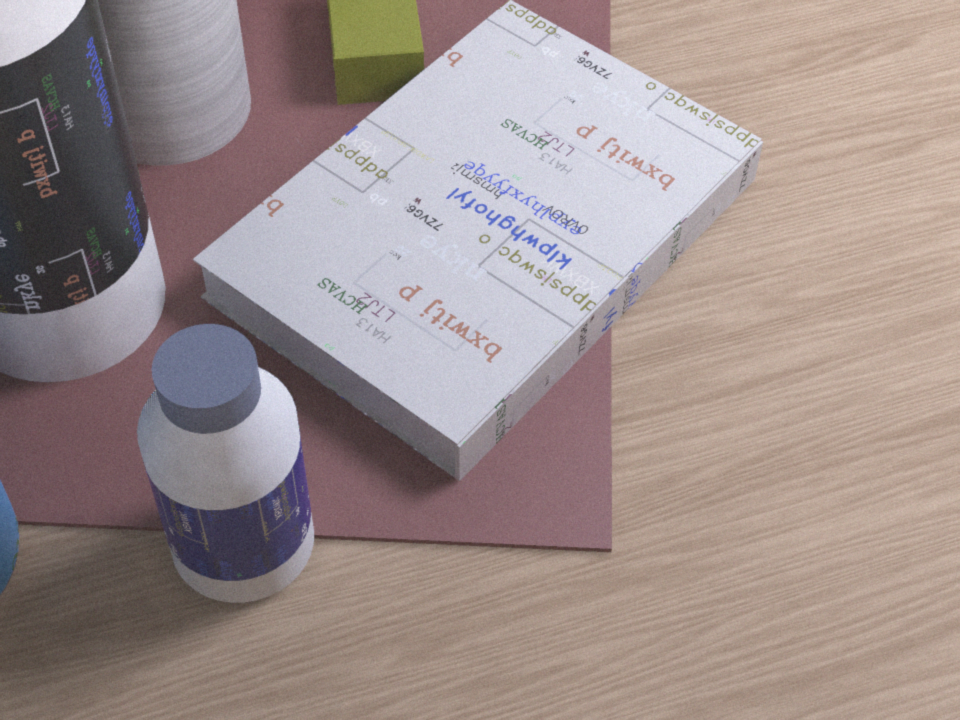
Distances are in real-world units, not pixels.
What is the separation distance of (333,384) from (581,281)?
0.320 feet

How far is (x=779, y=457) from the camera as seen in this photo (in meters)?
0.555

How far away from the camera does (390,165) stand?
60.2 centimetres

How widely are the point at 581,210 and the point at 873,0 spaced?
0.205 meters

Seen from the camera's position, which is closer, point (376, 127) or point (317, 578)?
point (317, 578)

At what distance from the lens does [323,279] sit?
1.863 ft

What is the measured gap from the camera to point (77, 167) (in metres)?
0.495

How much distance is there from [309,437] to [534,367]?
84mm

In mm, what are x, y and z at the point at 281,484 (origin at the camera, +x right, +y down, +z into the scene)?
(-60, 38, 475)

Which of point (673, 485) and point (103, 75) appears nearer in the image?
point (103, 75)

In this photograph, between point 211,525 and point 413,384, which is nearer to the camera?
point 211,525

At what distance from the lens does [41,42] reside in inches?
17.83

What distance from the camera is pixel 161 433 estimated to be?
458 millimetres

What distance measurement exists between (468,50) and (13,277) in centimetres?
21.7

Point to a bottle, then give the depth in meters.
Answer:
[226,466], 0.457 meters

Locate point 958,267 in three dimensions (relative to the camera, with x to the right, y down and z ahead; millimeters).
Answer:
(186, -36, 607)

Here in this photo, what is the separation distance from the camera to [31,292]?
52.6 centimetres

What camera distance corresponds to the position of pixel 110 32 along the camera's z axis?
0.575 metres
